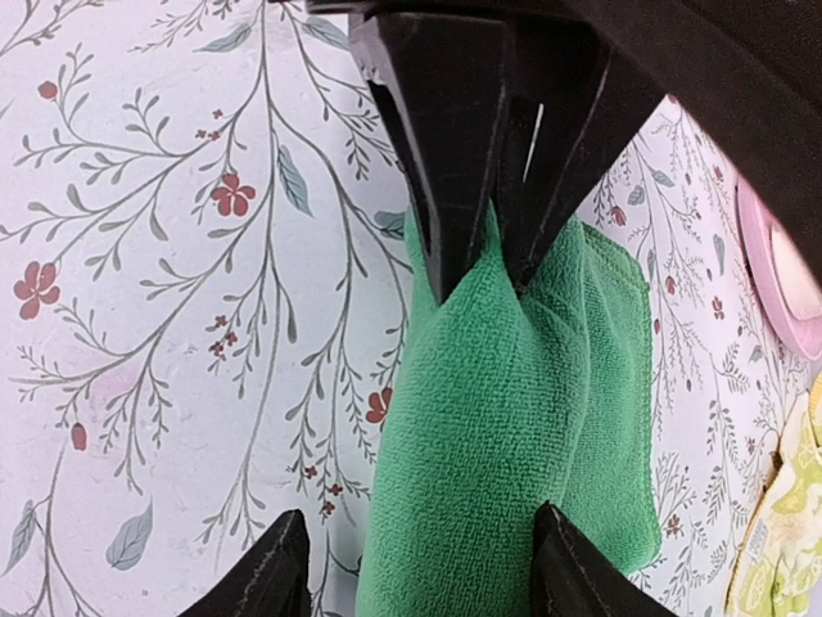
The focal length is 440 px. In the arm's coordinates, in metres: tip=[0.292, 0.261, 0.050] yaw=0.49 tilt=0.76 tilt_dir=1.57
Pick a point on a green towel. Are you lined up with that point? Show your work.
Green towel: at (520, 404)
Going straight down, the gripper lands at: (418, 529)
Error right in the image ≈ 0.020 m
Error up in the image ≈ 0.029 m
Image right, in the arm's axes = (cos(yaw), sin(yaw)) = (cos(0.49), sin(0.49)) = (0.882, 0.471)
Image up, in the arm's axes = (-sin(yaw), cos(yaw)) = (-0.471, 0.882)
Move = error right × image right + error up × image up = 0.020 × (0.882, 0.471) + 0.029 × (-0.471, 0.882) = (0.004, 0.035) m
Goal = tip + move = (0.292, 0.261) + (0.004, 0.035) = (0.296, 0.296) m
Distance to move = √(0.004² + 0.035²) = 0.035 m
Lined up (within 0.02 m)? 0.035 ≥ 0.02, so no
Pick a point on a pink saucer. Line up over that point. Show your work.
Pink saucer: at (754, 221)
Going straight down, the gripper lands at: (418, 529)
Error right in the image ≈ 0.290 m
Error up in the image ≈ 0.139 m
Image right, in the arm's axes = (cos(yaw), sin(yaw)) = (cos(0.49), sin(0.49)) = (0.882, 0.471)
Image up, in the arm's axes = (-sin(yaw), cos(yaw)) = (-0.471, 0.882)
Move = error right × image right + error up × image up = 0.290 × (0.882, 0.471) + 0.139 × (-0.471, 0.882) = (0.190, 0.259) m
Goal = tip + move = (0.292, 0.261) + (0.190, 0.259) = (0.482, 0.520) m
Distance to move = √(0.190² + 0.259²) = 0.321 m
Lined up before the move (within 0.02 m)? 0.321 ≥ 0.02, so no
